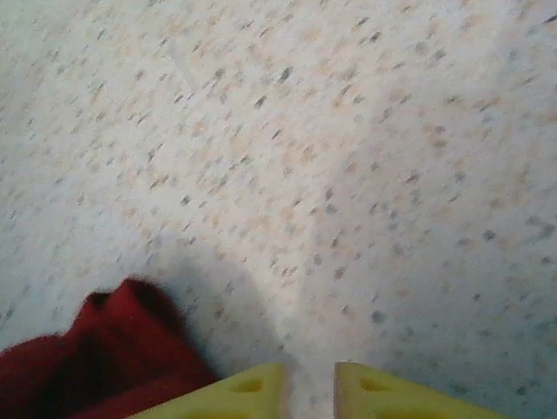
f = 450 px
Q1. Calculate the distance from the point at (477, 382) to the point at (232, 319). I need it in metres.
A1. 0.068m.

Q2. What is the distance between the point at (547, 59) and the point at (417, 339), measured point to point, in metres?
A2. 0.075m.

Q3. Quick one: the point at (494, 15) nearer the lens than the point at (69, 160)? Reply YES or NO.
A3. YES.

